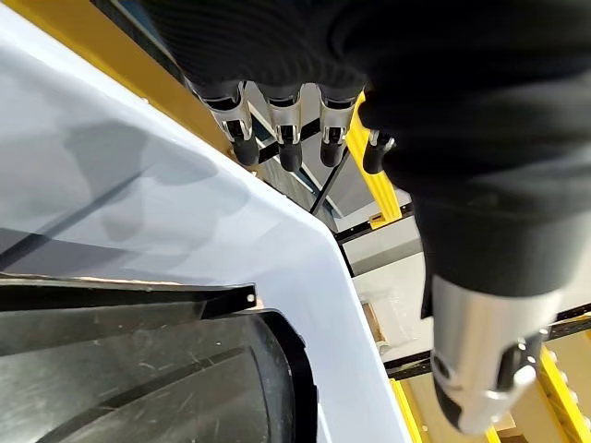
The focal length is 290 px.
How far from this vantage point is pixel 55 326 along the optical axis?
4.22 inches

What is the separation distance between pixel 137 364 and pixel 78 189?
80mm

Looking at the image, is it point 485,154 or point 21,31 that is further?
point 21,31

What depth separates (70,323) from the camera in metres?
0.112

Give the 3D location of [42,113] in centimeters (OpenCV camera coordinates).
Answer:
(-8.6, -4.1, 9.5)

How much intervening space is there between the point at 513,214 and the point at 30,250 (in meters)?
0.196

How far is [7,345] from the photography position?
9.4 cm

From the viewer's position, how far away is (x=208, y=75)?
87 mm

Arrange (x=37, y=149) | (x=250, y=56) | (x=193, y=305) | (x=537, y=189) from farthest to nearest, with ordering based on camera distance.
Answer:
(x=193, y=305) → (x=37, y=149) → (x=250, y=56) → (x=537, y=189)

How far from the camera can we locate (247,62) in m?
0.078

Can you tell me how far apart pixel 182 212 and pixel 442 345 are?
15.1 centimetres

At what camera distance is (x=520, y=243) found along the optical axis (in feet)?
0.179

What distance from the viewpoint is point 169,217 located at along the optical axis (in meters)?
0.170

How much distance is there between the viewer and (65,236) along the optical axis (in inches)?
5.79

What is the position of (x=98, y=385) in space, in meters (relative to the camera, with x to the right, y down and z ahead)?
(-0.077, 0.056, 0.109)

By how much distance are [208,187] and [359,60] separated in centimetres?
12.3

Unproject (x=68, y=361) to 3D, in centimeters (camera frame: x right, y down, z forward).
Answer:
(-8.5, 4.5, 10.6)

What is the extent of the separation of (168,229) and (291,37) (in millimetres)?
145

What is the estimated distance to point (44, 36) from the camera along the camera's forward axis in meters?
0.090

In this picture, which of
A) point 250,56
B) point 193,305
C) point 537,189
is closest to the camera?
point 537,189

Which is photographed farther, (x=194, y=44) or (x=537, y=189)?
(x=194, y=44)

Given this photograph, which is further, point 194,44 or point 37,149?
point 37,149

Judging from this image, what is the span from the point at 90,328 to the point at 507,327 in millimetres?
141
